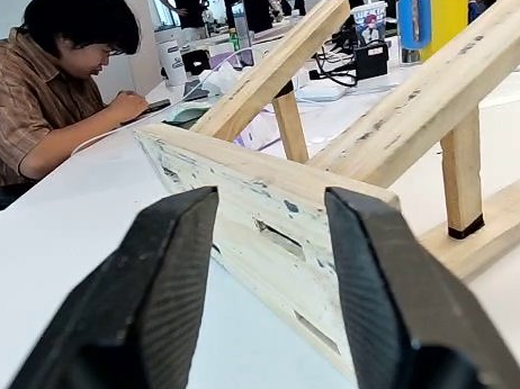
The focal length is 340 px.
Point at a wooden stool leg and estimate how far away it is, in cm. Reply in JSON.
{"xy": [460, 143], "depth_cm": 20.1}
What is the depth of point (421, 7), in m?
0.585
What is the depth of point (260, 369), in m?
0.216
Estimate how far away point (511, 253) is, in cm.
25.7
